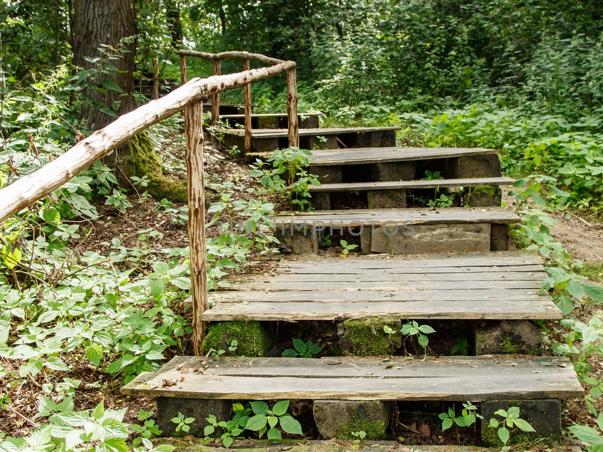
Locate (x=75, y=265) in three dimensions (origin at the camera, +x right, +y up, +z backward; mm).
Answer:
(-1216, -212, -2789)

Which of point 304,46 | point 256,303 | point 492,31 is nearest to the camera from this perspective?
point 256,303

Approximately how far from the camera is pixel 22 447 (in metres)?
1.70

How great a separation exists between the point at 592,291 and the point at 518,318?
420 millimetres

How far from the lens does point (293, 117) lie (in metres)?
4.61

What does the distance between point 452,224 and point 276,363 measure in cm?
164

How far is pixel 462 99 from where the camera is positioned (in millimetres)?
9095

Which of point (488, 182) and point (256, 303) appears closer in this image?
point (256, 303)

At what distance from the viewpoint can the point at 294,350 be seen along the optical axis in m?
2.73

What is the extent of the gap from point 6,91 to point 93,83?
0.64 metres

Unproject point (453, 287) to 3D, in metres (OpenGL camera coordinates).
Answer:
(0.83, -0.34, -2.76)

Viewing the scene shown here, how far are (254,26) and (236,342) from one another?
1204 cm

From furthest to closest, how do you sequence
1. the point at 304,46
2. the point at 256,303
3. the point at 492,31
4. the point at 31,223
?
the point at 304,46 → the point at 492,31 → the point at 31,223 → the point at 256,303

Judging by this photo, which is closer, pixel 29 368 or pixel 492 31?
pixel 29 368

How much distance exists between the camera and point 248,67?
19.7 ft

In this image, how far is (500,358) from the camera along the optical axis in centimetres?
237

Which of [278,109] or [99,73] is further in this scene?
[278,109]

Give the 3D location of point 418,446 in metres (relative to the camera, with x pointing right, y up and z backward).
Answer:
(0.47, -0.88, -2.03)

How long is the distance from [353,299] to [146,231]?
1870 mm

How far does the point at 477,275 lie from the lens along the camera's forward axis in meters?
2.93

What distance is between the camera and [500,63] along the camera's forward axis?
9547 mm

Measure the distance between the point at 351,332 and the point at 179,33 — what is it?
26.3 feet

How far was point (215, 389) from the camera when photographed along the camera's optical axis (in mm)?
2187
